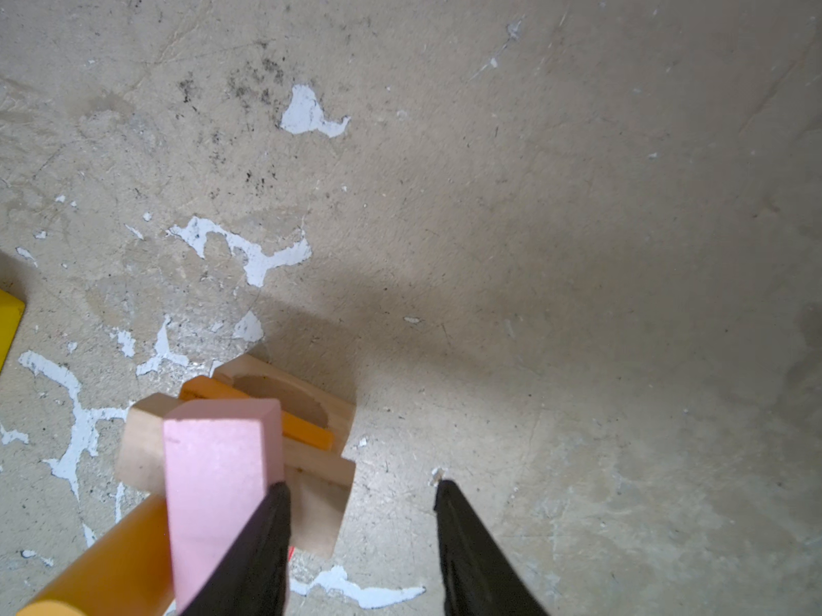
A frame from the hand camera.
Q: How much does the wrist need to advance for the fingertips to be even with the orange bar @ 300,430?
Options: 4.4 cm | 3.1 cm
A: 3.1 cm
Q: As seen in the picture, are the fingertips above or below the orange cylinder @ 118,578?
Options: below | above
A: above
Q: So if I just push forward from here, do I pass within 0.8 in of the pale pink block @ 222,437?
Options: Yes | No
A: No
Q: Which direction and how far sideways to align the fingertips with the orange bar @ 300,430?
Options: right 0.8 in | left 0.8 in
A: left 0.8 in
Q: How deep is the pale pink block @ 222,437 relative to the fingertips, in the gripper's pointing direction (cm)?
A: 0.7 cm
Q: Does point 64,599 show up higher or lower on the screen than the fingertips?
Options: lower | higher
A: lower
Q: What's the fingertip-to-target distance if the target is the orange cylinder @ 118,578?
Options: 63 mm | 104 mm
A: 63 mm
